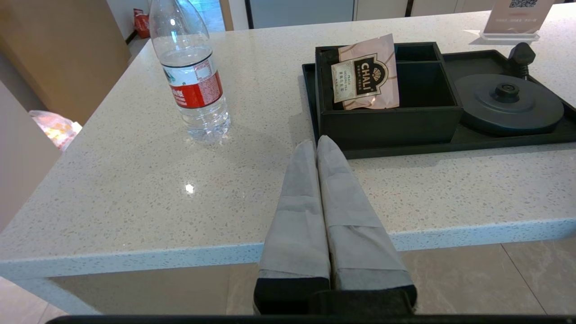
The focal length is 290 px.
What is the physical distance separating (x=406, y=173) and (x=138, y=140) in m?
0.371

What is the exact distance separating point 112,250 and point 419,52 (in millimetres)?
444

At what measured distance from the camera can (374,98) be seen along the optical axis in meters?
0.343

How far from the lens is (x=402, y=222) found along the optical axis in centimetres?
30.5

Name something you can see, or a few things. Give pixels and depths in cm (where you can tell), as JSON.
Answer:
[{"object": "black kettle tray", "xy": [474, 140], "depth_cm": 36.3}, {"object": "clear water bottle", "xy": [193, 80]}, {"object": "pink tea sachet", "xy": [364, 72], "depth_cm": 35.3}]

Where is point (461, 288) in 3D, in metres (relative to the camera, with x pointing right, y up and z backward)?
(0.681, -0.465, -1.138)

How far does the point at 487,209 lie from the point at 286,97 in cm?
32.0

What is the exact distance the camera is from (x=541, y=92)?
1.354ft

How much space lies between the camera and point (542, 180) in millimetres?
331

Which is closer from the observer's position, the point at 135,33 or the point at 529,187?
the point at 529,187

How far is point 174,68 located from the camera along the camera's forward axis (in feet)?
1.077

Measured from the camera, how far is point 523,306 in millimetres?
1080

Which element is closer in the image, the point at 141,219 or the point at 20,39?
the point at 141,219

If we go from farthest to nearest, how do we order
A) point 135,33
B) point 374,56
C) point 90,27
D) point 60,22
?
point 135,33, point 90,27, point 60,22, point 374,56

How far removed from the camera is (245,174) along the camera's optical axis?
0.366 meters

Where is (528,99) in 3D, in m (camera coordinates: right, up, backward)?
(0.333, 0.096, -0.400)

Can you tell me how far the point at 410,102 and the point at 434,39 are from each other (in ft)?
0.987

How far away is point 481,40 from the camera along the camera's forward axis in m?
0.593
